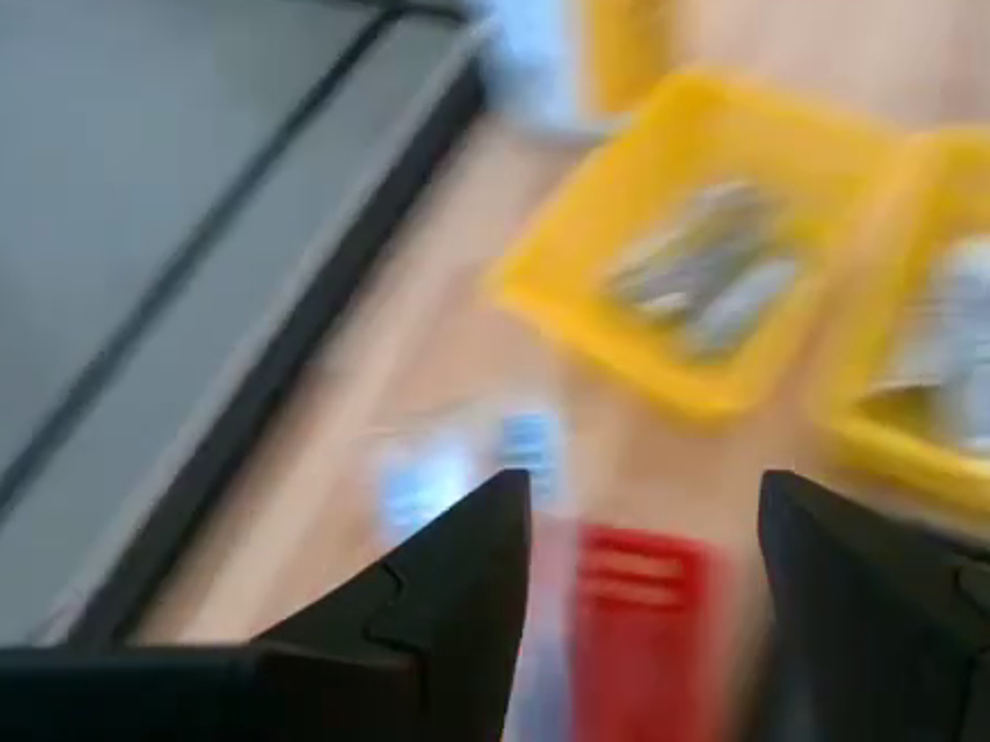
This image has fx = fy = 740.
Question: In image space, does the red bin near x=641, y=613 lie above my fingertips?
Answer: No.

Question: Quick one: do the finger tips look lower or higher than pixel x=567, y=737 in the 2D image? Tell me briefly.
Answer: The finger tips are higher in the 2D image.

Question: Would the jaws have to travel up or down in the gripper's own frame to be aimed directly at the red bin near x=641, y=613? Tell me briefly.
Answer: Go down.

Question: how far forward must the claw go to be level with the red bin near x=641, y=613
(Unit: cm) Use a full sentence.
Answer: For the fingertips to be even with the red bin near x=641, y=613, the arm must advance 11.4 cm.

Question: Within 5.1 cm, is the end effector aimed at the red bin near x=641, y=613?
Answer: no

